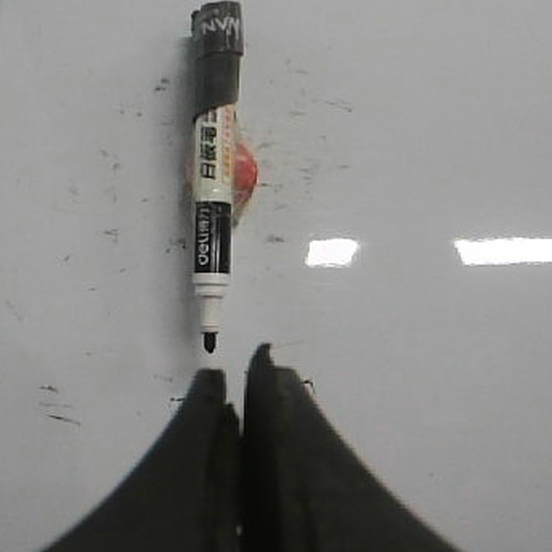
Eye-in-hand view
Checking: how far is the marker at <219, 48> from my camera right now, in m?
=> It's 0.305 metres away.
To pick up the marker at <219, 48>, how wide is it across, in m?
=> About 0.016 metres across.
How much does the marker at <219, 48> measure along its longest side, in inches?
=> I make the marker at <219, 48> about 5.1 inches.
